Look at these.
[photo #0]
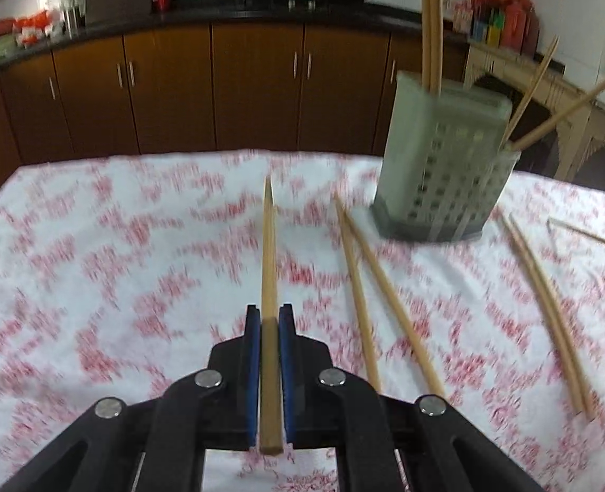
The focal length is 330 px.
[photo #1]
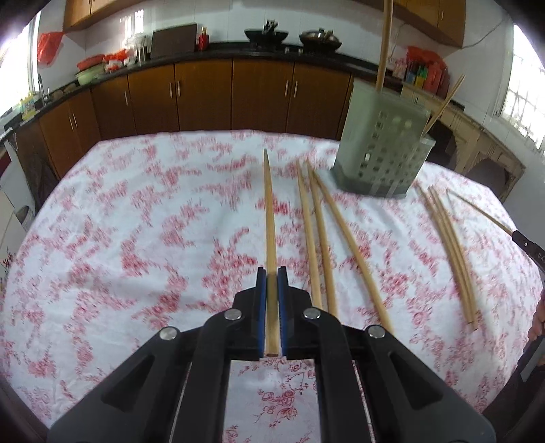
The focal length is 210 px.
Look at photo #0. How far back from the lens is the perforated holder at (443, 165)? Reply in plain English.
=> The depth is 24.8 cm.
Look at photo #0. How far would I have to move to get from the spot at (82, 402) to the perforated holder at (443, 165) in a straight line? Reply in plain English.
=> 32.1 cm or so.
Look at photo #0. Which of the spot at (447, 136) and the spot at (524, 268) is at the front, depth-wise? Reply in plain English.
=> The spot at (447, 136), I think.
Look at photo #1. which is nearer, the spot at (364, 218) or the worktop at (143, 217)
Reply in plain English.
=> That would be the worktop at (143, 217).
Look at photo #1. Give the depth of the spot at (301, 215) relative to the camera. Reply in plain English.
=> 23.3 cm or so.
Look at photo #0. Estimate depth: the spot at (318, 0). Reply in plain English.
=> It's roughly 124.2 cm from the lens.
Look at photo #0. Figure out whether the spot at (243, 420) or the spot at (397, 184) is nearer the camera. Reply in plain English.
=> The spot at (243, 420) is in front.
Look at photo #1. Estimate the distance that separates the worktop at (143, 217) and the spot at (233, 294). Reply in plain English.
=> ~13.8 cm
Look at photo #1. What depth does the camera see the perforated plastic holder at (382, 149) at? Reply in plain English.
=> Close to 22.1 cm.
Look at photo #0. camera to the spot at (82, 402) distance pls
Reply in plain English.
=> Approximately 15.5 cm.
